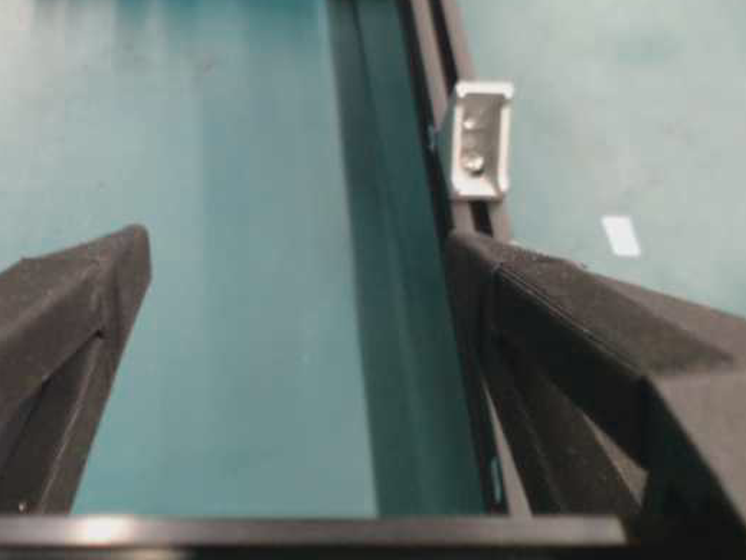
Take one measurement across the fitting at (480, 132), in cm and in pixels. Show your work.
Actual size ≈ 3.9 cm
Opposite edges: (477, 200), (483, 80)
Size in the image = sqrt((483 - 477)^2 + (200 - 80)^2) = 120 px
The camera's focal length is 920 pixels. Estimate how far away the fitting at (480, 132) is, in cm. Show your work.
Distance = focal length * actual size / size in the image = 920 * 3.9 / 120 = 29.9 cm
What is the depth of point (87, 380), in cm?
13.0
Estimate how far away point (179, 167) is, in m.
0.346
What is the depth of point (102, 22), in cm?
39.2
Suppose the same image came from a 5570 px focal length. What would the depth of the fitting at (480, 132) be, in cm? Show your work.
Distance = focal length * actual size / size in the image = 5570 * 3.9 / 120 = 181.0 cm
